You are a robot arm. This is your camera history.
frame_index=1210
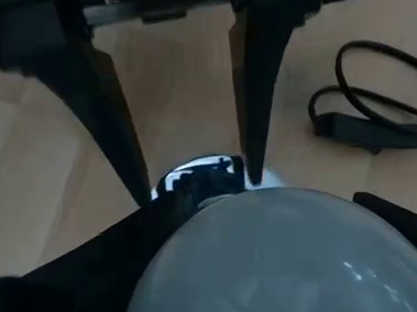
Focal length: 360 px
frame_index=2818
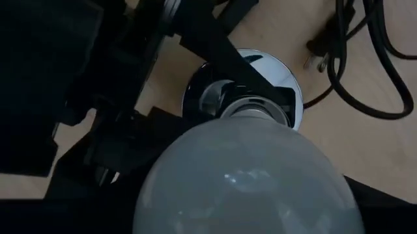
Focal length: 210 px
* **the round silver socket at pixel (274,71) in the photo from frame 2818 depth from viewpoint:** 6.7 inches.
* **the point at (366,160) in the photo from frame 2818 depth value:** 7.1 inches.
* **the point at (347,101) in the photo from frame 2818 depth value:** 6.6 inches.
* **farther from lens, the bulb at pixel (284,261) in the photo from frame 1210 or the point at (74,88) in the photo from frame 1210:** The point at (74,88) in the photo from frame 1210.
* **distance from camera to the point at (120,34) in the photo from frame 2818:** 3.6 inches.
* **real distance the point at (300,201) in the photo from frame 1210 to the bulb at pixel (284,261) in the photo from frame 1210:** 0.6 inches.
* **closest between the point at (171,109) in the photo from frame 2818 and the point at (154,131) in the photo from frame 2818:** The point at (154,131) in the photo from frame 2818.
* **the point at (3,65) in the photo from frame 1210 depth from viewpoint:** 4.6 inches.
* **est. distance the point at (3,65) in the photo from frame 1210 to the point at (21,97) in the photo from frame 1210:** 4.3 inches.
